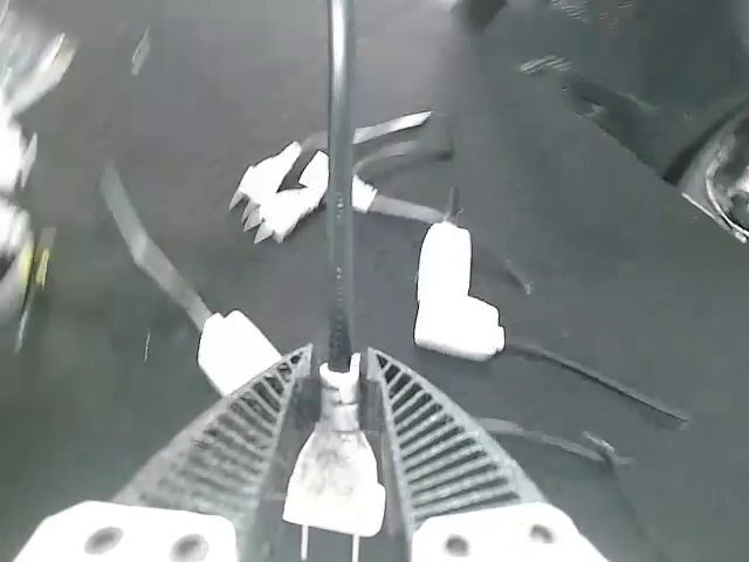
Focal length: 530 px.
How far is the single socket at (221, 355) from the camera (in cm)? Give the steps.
Actual span ~ 3.8 cm
Edges: (202, 370), (258, 328)
Span in pixels = sqrt((258 - 202)**2 + (370 - 328)**2) = 70 px
Distance = focal length * actual span / span in pixels = 530 * 3.8 / 70 = 28.8 cm
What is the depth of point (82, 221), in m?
0.32
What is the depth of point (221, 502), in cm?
8.2
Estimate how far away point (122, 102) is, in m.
0.36
